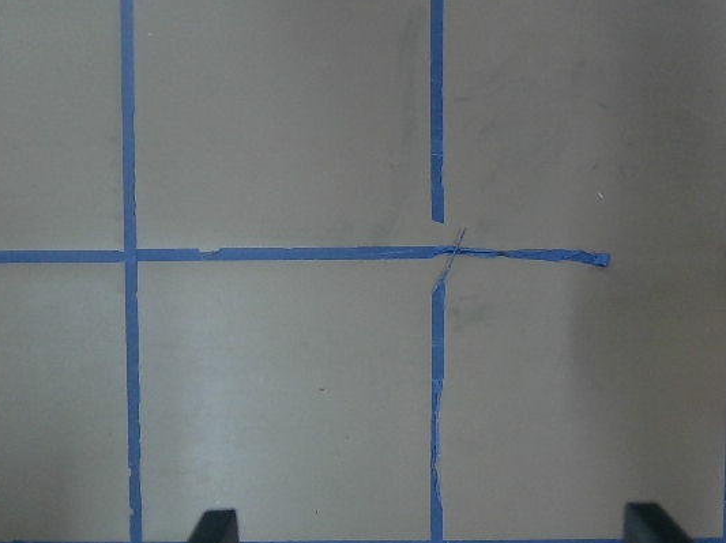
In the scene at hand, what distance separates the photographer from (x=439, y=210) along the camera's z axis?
1.639ft

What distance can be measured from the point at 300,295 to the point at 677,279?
0.300 metres

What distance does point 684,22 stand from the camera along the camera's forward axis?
49.1 centimetres

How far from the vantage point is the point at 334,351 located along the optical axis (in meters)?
0.504

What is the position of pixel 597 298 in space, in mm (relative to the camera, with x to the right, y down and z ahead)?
(186, 22, 497)

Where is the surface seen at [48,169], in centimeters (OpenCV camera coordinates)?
(-24.8, -8.1, 50.8)

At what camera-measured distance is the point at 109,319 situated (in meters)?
0.509

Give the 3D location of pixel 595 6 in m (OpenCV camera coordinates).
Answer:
(0.181, -0.206, 0.493)

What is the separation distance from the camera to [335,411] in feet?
1.656

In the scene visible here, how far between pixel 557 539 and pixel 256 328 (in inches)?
11.70

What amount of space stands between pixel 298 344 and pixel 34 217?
0.233 metres

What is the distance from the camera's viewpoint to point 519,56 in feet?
1.625

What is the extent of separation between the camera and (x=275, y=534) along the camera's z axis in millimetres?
508

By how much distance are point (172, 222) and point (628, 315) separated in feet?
1.211

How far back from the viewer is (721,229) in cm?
49.3

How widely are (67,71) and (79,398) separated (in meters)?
0.259

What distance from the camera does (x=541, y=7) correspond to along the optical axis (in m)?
0.494

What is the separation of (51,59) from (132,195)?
0.124 m
